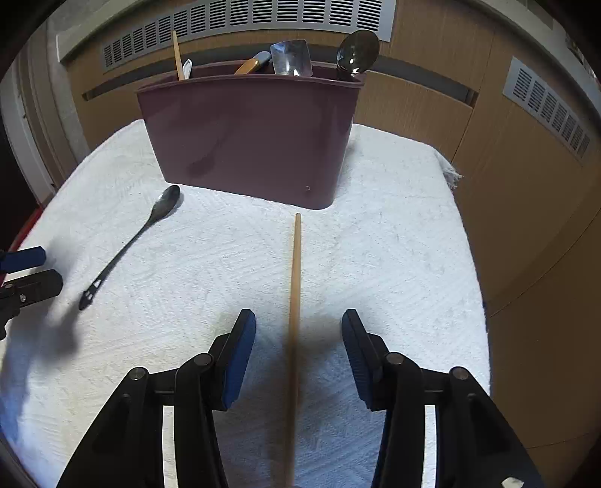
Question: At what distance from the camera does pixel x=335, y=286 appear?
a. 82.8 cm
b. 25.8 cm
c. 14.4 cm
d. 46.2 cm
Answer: c

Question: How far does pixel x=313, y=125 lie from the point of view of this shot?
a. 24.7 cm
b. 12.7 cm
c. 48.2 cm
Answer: b

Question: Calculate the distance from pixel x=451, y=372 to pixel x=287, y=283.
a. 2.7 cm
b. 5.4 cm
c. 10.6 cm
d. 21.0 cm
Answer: c

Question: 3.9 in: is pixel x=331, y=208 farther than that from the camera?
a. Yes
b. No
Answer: a

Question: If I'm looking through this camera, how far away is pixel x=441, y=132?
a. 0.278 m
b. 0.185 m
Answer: a

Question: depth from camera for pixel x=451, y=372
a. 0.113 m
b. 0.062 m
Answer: b

